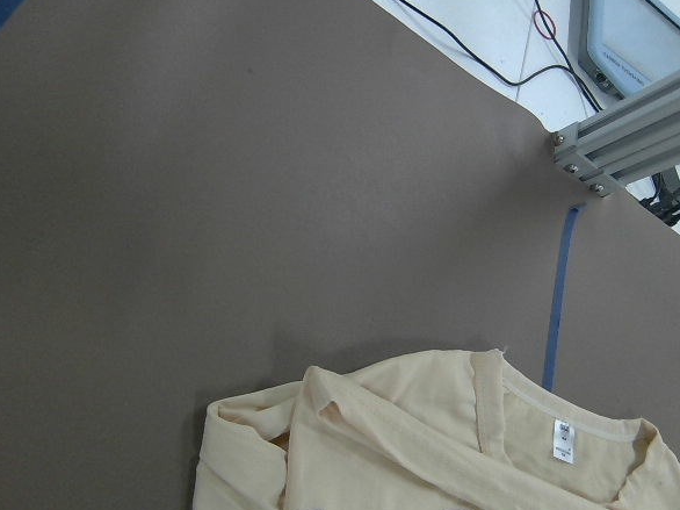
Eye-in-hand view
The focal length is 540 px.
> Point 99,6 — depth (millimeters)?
292 mm
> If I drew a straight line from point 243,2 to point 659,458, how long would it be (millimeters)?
450 mm
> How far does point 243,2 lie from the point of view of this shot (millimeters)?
341 mm
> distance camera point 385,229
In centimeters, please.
34.9 cm
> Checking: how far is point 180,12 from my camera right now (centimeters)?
31.7 cm
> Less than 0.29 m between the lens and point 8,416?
yes
